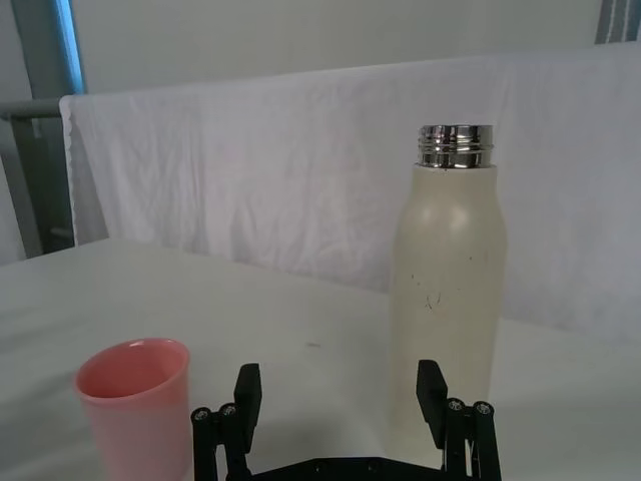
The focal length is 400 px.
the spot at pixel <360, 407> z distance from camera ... 13.1 inches
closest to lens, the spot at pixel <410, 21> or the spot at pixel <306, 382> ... the spot at pixel <306, 382>
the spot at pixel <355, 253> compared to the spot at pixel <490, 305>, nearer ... the spot at pixel <490, 305>
